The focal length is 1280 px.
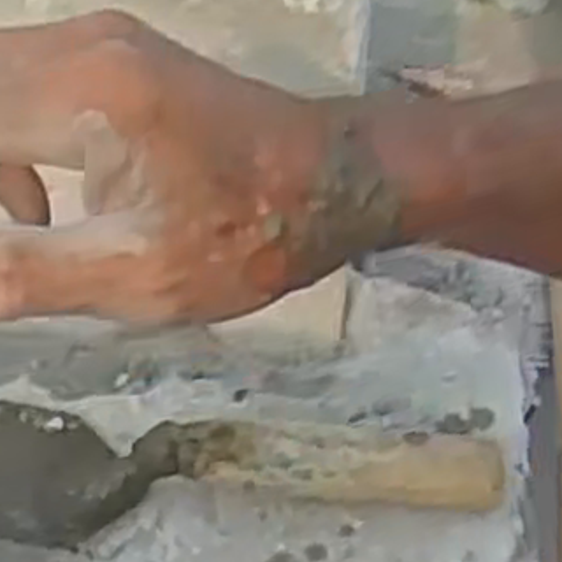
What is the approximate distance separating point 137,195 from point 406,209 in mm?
77

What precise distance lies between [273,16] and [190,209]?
21.3 cm

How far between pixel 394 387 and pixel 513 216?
234 mm

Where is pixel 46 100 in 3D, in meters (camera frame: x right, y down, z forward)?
(-0.053, -0.041, 0.295)

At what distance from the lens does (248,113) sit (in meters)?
0.32

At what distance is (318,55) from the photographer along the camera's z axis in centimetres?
51.0

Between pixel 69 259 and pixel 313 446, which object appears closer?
pixel 69 259

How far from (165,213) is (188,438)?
23.5 cm

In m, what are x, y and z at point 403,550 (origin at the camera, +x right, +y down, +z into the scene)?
(0.051, 0.112, 0.528)

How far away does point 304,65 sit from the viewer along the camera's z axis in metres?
0.51

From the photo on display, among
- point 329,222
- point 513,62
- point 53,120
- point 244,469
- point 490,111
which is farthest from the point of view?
point 513,62

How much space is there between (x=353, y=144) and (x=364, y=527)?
245 millimetres

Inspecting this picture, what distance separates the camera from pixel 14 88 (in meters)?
0.30

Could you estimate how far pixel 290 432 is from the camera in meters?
0.52

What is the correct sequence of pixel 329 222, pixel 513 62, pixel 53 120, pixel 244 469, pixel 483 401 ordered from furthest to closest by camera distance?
1. pixel 513 62
2. pixel 483 401
3. pixel 244 469
4. pixel 329 222
5. pixel 53 120

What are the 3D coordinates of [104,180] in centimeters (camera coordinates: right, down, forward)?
(-4.1, -2.4, 30.3)

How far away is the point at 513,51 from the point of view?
89.6 cm

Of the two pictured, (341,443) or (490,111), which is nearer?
(490,111)

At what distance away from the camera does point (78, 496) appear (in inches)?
20.55

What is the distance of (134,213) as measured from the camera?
309 mm

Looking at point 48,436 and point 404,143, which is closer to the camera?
point 404,143

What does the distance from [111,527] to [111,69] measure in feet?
0.91

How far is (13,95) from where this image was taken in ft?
0.97
